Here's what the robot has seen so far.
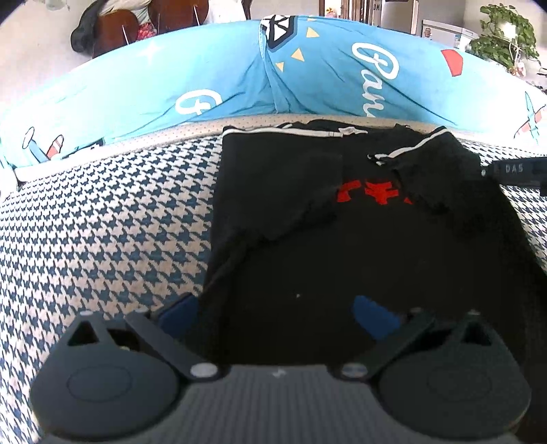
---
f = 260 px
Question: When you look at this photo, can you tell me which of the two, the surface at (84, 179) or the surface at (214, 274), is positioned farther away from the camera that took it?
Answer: surface at (84, 179)

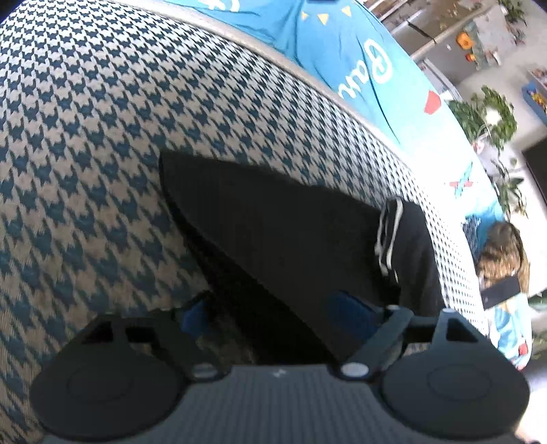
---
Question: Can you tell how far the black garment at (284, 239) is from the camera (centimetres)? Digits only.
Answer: 20.0

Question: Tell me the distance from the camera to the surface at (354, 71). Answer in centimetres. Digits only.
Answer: 37.2

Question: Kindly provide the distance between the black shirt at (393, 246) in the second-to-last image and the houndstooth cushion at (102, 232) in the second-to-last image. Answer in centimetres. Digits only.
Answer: 30.2

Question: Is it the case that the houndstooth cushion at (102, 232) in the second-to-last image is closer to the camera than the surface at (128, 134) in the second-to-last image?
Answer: Yes

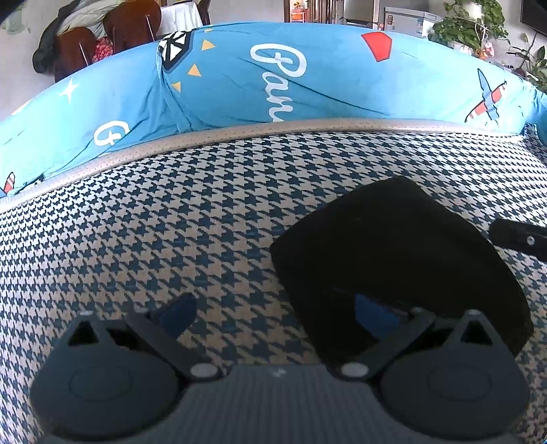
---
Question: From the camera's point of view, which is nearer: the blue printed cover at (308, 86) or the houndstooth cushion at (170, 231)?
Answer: houndstooth cushion

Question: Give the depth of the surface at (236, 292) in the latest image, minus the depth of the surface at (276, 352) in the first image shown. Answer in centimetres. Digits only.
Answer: 4.9

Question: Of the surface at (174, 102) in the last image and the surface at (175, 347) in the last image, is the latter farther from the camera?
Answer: No

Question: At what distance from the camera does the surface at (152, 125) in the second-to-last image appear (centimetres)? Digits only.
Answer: 17.8

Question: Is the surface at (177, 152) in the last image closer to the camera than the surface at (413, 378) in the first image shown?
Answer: No

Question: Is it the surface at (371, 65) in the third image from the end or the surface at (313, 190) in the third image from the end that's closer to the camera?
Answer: surface at (313, 190) in the third image from the end

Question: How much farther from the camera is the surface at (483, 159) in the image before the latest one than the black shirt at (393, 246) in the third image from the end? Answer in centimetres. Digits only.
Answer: 118.6

